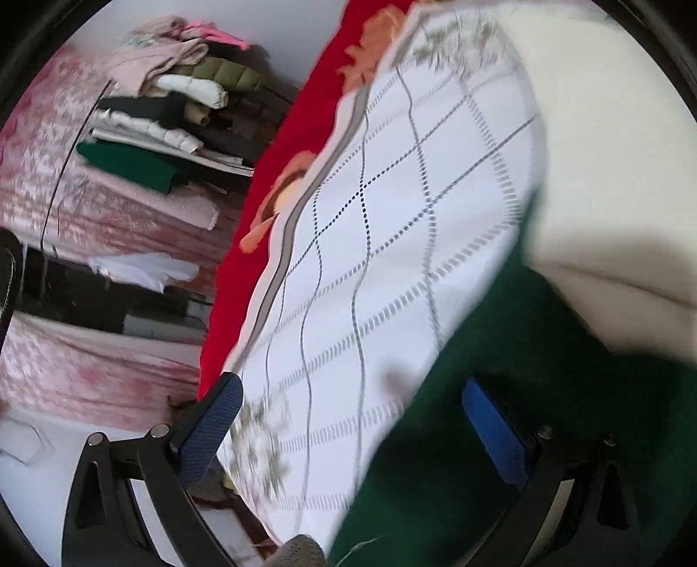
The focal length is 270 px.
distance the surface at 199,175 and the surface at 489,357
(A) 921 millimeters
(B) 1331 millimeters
B
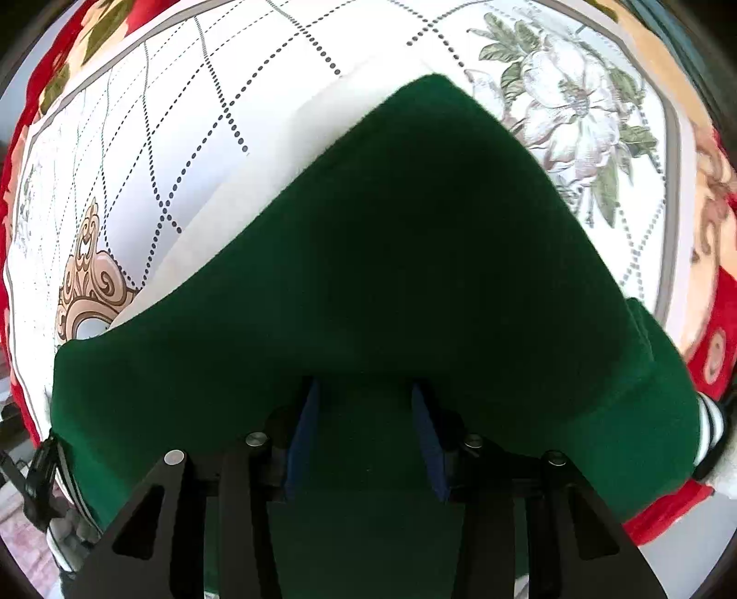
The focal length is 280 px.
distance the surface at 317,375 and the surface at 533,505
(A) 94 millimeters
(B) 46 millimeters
A
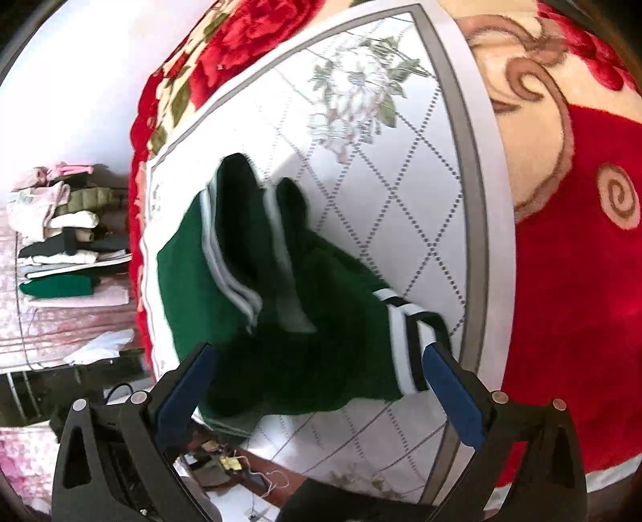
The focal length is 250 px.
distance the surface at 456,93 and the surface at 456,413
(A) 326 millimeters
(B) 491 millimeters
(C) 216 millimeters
C
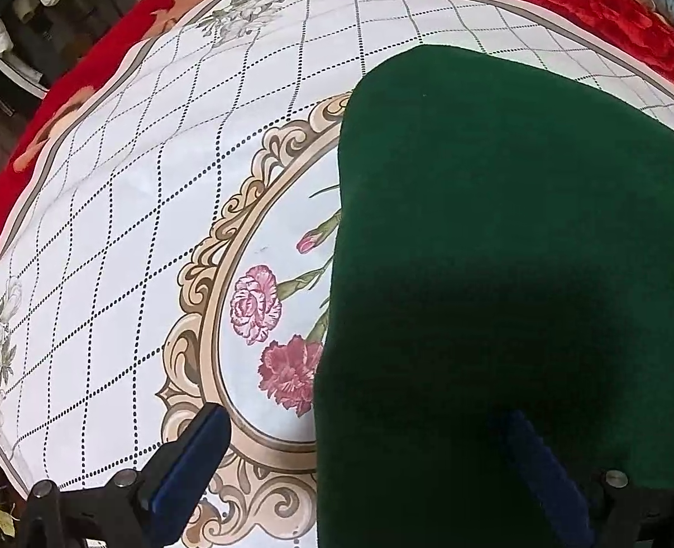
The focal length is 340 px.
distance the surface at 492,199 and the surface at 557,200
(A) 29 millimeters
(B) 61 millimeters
A
